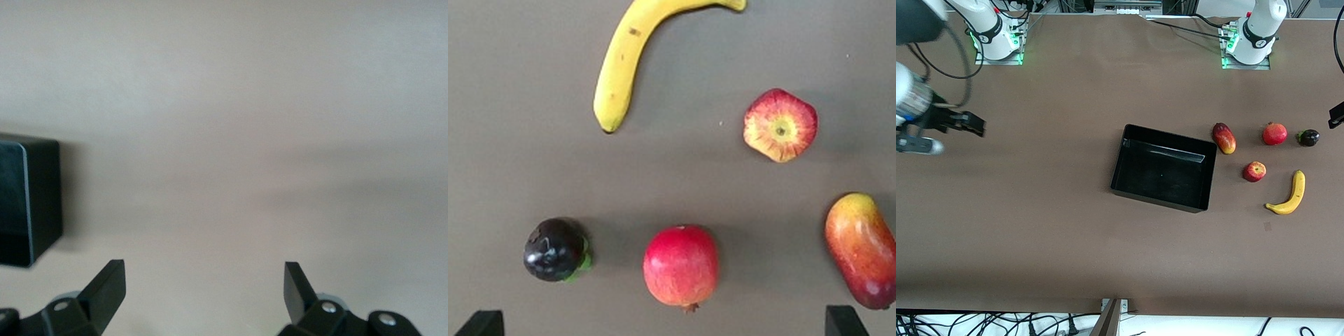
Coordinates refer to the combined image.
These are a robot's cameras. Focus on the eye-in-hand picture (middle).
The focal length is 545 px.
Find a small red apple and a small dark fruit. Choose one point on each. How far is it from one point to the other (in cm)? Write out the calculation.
Small red apple: at (782, 125), depth: about 49.1 cm
Small dark fruit: at (555, 251), depth: about 52.6 cm
Difference in the image plane: about 24.8 cm
Depth difference = 52.6 - 49.1 = 3.5 cm
Total distance = sqrt(difference in the image plane^2 + depth difference^2) = sqrt(24.8^2 + 3.5^2) = 25.0 cm
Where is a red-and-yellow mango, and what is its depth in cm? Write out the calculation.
Pixel: (865, 251)
Opposite edges: (837, 199), (893, 302)
Apparent size = sqrt((893 - 837)^2 + (302 - 199)^2) = 117 px
Physical size: about 11.4 cm
Distance from the camera = focal length * physical size / apparent size = 545 * 11.4 / 117 = 53.1 cm
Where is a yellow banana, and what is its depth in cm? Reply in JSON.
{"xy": [641, 36], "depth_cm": 51.2}
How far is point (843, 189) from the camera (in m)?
0.565
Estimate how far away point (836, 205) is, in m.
0.545
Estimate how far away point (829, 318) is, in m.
0.145
